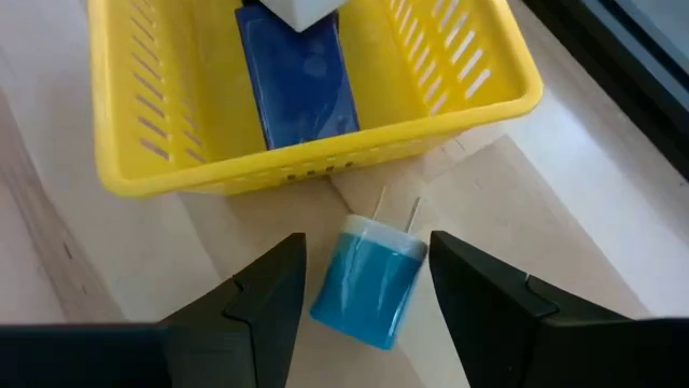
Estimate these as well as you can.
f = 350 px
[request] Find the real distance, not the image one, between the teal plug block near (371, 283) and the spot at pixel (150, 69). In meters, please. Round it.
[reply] 0.10 meters
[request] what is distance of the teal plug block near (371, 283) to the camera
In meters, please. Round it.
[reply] 0.10 meters
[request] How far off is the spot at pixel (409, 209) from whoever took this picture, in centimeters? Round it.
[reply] 14 centimeters
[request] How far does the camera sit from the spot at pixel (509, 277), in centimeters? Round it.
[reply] 7 centimeters
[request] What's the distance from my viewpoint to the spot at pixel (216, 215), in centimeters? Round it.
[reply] 14 centimeters
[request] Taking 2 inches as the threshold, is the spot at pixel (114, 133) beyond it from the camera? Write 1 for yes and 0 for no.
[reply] 1
